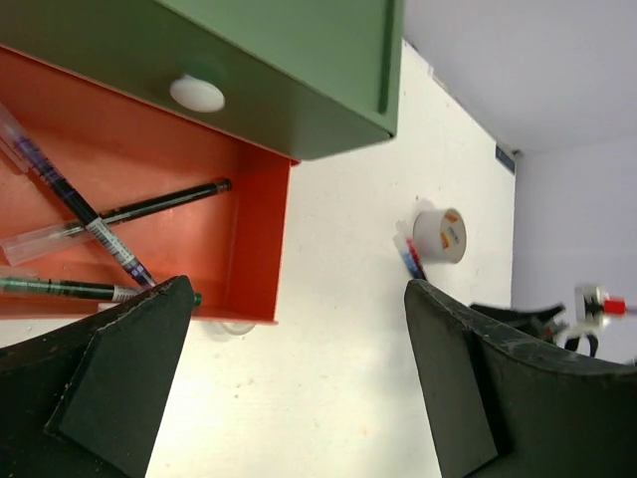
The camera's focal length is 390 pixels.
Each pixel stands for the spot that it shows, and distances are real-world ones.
- Give an estimate of the distance between the spot at (247, 340) and the spot at (147, 156). Use a full sentence.
- In the real scene, the spot at (247, 340) and the spot at (147, 156) are separated by 20.9 centimeters, point to point.
- Judging from the image, how far is the spot at (574, 51) from the spot at (518, 335)? Use a full sentence.
- The direct distance between the spot at (574, 51) and the spot at (518, 335) works out to 69.7 centimeters.
- What's the distance to the spot at (333, 149) from the camera position? Use a full sentence.
- Along the camera's viewing axis, the spot at (333, 149) is 22.1 centimeters out.
- Going by depth from the camera, is the spot at (574, 51) the nearer one relative to the spot at (134, 254)? Answer yes or no.
- No
- Estimate the distance between the camera and the spot at (518, 335). Use a full sentence.
- From the lens, the spot at (518, 335) is about 9.0 centimeters away.
